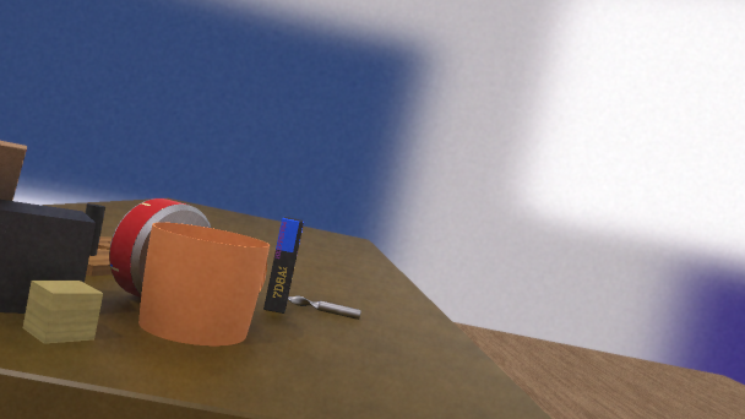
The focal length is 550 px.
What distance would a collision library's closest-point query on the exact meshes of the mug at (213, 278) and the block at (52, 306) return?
Around 39 mm.

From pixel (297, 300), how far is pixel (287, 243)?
Around 79 mm.

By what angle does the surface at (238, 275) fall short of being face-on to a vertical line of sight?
Around 88°.

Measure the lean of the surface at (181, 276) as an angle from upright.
Around 2°.

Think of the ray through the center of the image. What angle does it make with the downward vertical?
Around 89°.

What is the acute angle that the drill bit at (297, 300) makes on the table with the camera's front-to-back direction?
Around 86°.

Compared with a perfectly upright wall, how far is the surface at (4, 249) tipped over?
Around 0°.

